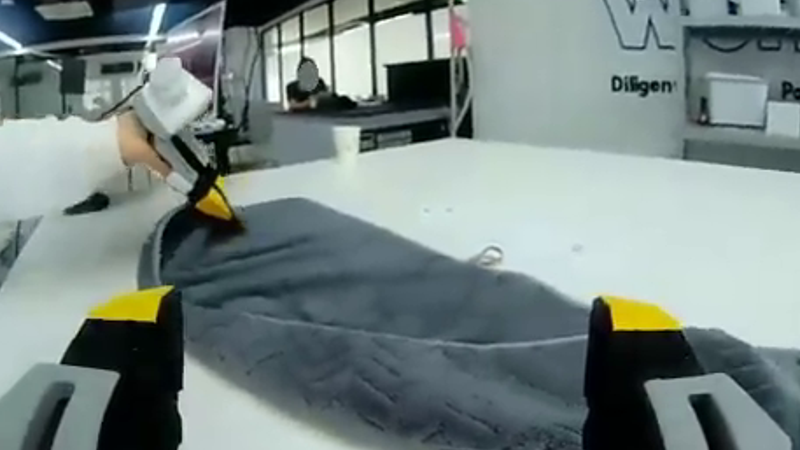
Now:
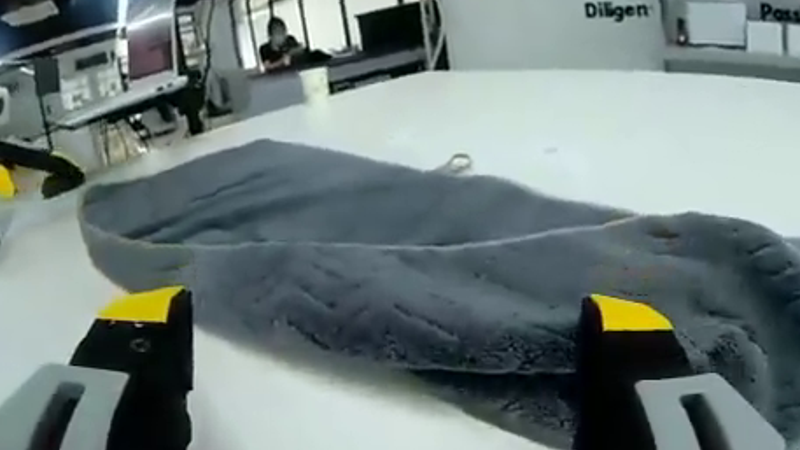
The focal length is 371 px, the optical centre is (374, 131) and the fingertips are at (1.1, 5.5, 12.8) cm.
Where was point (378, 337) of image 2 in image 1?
[430, 427]
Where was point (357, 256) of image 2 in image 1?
[408, 350]
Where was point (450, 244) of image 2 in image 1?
[485, 342]
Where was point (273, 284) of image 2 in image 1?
[335, 369]
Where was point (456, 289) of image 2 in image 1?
[493, 388]
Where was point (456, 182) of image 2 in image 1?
[488, 277]
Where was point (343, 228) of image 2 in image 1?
[385, 313]
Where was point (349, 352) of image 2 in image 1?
[401, 435]
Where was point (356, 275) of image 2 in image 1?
[411, 372]
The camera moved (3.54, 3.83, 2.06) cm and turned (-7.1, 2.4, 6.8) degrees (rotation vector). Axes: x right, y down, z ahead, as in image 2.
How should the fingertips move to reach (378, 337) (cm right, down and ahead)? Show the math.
Same point in image 1: (430, 427)
Lens distortion: too large to triangulate
Estimated depth: about 13.8 cm
Right of the camera: about 0.2 cm
Down from the camera: about 8.6 cm
Offset = (right, down, depth) - fingertips = (0.2, 8.6, 13.8) - (1.1, 5.5, 12.8) = (-0.9, 3.1, 1.0) cm
Is that point where the fingertips would close? no
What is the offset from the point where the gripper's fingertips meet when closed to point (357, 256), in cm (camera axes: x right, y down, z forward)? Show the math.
Same point in image 1: (408, 350)
Lens distortion: too large to triangulate
Estimated depth: about 19.6 cm
Right of the camera: about -0.9 cm
Down from the camera: about 6.9 cm
Offset = (right, down, depth) - fingertips = (-0.9, 6.9, 19.6) - (1.1, 5.5, 12.8) = (-2.0, 1.4, 6.8) cm
Is that point where the fingertips would close? no
